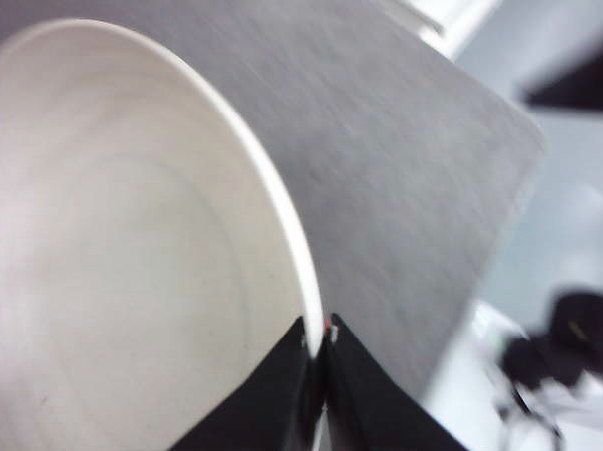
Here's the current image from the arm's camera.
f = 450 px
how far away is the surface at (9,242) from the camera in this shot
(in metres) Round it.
It's about 0.20 m away.
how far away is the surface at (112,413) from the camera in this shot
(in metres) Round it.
It's about 0.18 m away.
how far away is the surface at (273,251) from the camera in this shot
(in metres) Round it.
It's about 0.14 m away.
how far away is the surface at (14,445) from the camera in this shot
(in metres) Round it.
It's about 0.19 m away.
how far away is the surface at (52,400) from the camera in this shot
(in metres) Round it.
It's about 0.19 m away.
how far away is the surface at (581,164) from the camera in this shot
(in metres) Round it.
It's about 1.68 m away.
